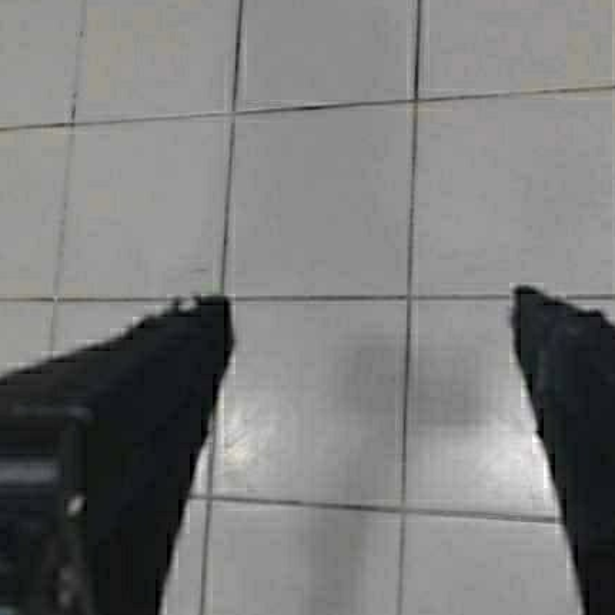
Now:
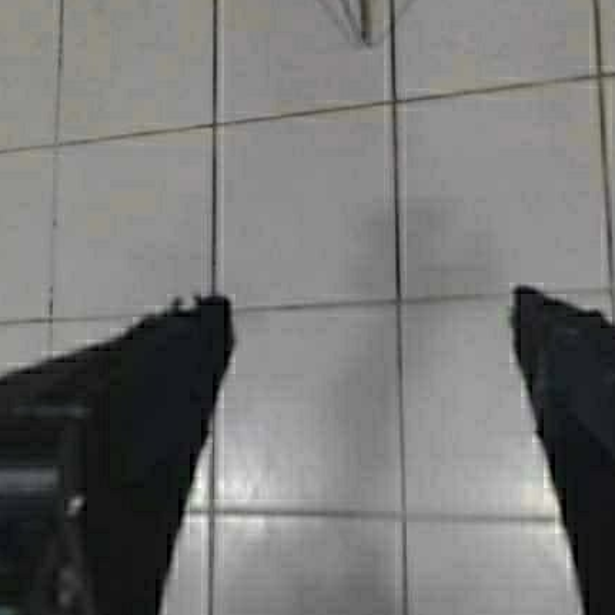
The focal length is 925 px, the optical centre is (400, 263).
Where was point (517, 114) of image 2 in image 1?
out of view
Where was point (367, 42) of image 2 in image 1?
out of view
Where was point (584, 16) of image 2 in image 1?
out of view
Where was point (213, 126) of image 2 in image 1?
out of view
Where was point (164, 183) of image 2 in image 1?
out of view
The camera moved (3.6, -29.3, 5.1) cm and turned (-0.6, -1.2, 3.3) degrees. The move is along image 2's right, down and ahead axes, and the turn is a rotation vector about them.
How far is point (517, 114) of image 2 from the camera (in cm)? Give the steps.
In image 1: out of view, so can't triangulate
Estimated depth ≈ 120.6 cm
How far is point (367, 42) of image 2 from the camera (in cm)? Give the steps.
In image 1: out of view, so can't triangulate
Estimated depth ≈ 129.0 cm
